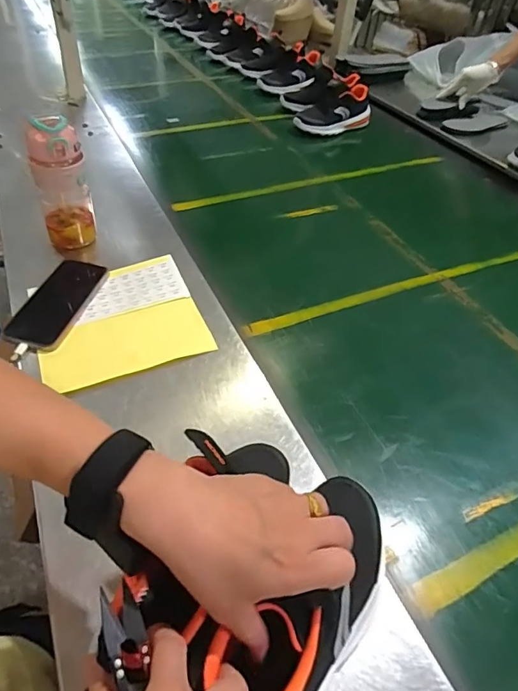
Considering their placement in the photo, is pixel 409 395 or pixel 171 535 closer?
pixel 171 535

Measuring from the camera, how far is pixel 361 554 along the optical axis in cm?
42.0

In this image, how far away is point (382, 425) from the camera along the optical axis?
57.9cm

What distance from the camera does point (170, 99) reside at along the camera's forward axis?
1278 millimetres

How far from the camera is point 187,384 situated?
0.554m

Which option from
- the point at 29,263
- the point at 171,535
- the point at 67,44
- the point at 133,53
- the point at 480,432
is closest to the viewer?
the point at 171,535

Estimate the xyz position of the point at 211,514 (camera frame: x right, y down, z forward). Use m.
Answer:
(-0.030, 0.101, 0.302)

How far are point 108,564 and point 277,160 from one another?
0.834 m

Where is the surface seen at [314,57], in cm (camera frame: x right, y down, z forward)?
(16.0, -83.3, 124.5)

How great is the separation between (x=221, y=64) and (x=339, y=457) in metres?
1.359

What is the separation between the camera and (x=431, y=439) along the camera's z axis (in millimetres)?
572

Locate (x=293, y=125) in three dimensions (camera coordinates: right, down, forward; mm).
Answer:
(87, -558, 1108)

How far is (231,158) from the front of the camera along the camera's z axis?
3.261 ft

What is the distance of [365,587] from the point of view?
0.407 m

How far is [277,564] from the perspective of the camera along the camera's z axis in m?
0.303

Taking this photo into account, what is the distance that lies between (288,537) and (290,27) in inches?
63.62

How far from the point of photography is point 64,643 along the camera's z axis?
395 mm

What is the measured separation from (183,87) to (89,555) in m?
1.294

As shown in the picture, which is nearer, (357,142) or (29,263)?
(29,263)

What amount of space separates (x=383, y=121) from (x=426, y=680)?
1.147 metres

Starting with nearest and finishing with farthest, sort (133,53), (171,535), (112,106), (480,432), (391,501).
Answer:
(171,535) < (391,501) < (480,432) < (112,106) < (133,53)

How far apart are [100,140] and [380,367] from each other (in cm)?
78.2

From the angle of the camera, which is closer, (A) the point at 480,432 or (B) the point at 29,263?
(A) the point at 480,432
